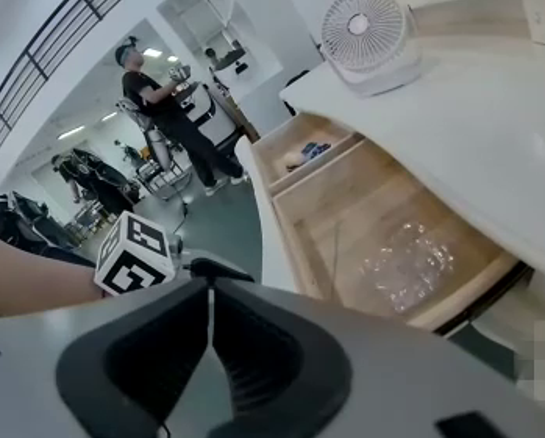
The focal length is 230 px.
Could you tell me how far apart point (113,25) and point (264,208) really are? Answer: Point (113,25) and point (264,208) sit about 14 feet from each other.
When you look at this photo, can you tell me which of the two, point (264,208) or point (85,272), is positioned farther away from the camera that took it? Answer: Measured from the camera, the farther of point (264,208) and point (85,272) is point (264,208).
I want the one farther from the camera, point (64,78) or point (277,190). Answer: Looking at point (64,78) and point (277,190), the one further back is point (64,78).
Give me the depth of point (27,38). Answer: The image puts point (27,38) at a depth of 6 feet.
